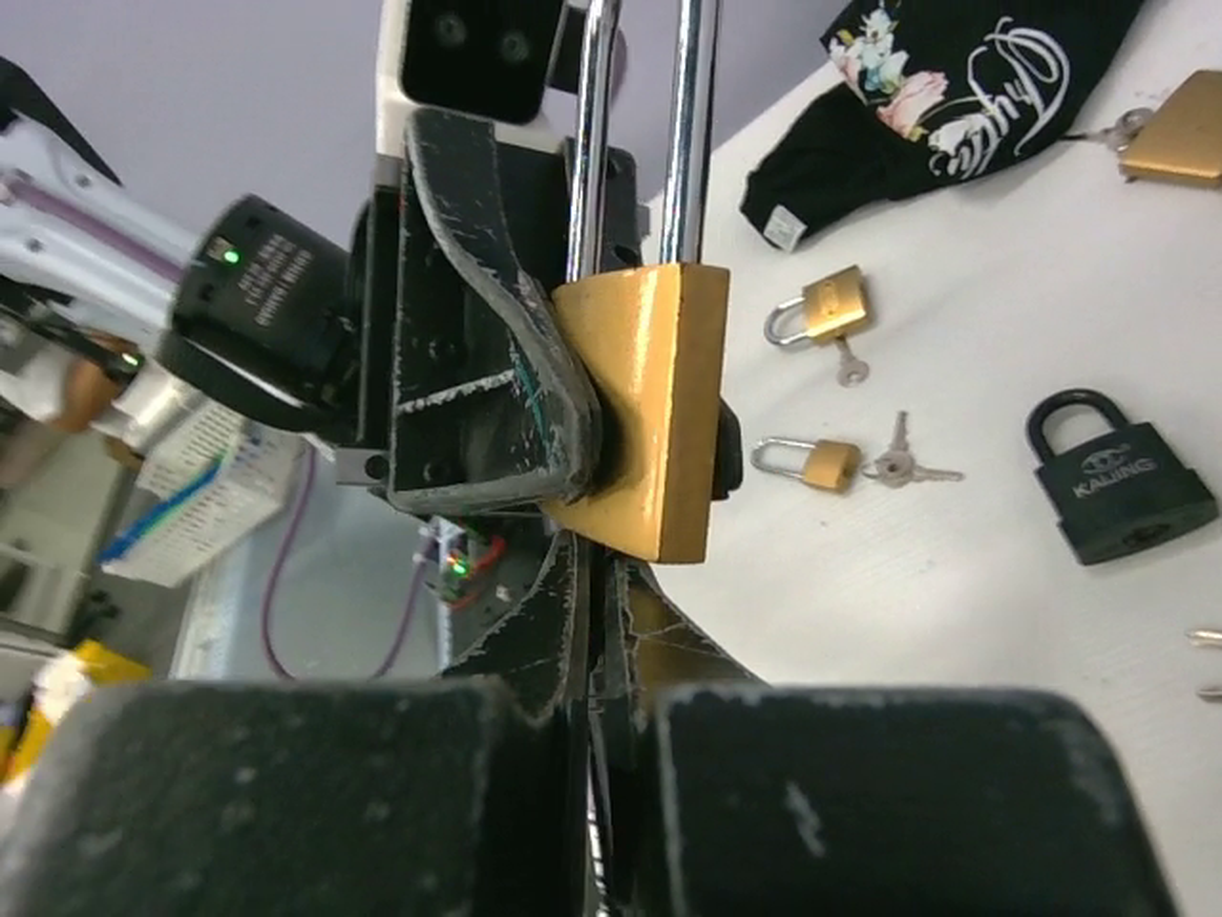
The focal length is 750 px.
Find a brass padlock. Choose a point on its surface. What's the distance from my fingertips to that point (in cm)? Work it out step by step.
Where the fingertips would meet: pixel (601, 545), depth ~ 14.9 cm
Brass padlock: pixel (833, 306), depth ~ 48.9 cm
Ahead = object depth - fingertip depth = 48.9 - 14.9 = 34.0 cm
Right of the fingertips ~ 14.8 cm
Down from the fingertips ~ -11.8 cm
Straight-line distance = sqrt(ahead**2 + right**2 + down**2) = sqrt(34.0**2 + 14.8**2 + (-11.8)**2) = 38.9 cm
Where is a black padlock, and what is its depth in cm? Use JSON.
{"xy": [1121, 491], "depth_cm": 32.0}
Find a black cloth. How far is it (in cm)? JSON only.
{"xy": [961, 86], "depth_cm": 45.4}
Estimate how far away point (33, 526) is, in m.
4.016
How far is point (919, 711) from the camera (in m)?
0.034
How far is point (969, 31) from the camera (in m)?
0.461
